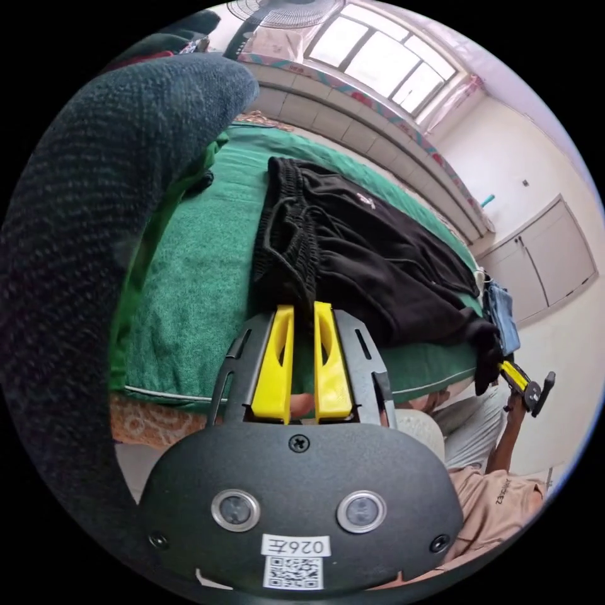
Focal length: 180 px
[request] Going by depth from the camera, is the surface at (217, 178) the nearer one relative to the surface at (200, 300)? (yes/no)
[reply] No
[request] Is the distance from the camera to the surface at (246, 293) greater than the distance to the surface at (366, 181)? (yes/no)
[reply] No
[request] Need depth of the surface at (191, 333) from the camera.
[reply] 8.0 inches
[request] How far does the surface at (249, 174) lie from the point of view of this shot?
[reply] 14.7 inches
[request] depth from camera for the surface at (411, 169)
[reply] 56.3 inches
